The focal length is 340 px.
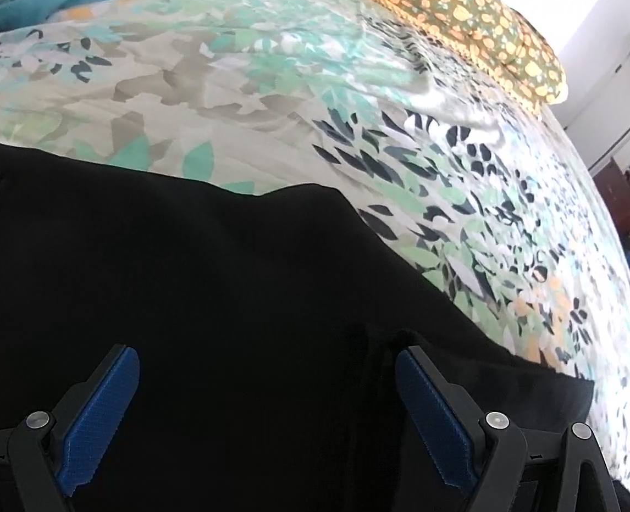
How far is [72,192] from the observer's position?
0.472ft

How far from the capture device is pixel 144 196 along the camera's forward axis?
0.537 ft

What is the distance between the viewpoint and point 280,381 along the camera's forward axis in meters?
0.16

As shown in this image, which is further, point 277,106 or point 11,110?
point 277,106

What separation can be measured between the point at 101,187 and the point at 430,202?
309mm

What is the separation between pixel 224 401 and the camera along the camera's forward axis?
142 millimetres

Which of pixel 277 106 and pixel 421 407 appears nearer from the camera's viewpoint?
pixel 421 407

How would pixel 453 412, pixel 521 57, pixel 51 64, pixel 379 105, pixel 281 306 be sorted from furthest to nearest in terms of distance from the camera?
pixel 521 57 → pixel 379 105 → pixel 51 64 → pixel 281 306 → pixel 453 412

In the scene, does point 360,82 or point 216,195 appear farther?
point 360,82

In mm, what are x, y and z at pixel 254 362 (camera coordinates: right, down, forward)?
(-29, 53, 157)

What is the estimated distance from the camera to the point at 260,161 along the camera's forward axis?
0.872 feet

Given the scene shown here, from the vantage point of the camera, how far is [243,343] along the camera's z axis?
159 mm

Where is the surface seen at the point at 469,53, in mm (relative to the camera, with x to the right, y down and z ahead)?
(506, -614, 827)

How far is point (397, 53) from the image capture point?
1.929 ft

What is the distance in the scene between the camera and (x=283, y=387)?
157mm

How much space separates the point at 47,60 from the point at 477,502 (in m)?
0.44

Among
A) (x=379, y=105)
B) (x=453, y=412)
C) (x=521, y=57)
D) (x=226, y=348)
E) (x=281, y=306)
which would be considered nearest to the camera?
(x=453, y=412)

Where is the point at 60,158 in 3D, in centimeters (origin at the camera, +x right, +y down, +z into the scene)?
(-14.7, -5.9, 15.0)

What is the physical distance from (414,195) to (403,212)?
3.7 centimetres

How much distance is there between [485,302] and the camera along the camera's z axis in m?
0.31

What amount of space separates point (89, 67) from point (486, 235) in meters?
0.48

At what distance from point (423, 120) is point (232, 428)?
46.1 cm

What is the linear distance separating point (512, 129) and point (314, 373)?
758 millimetres
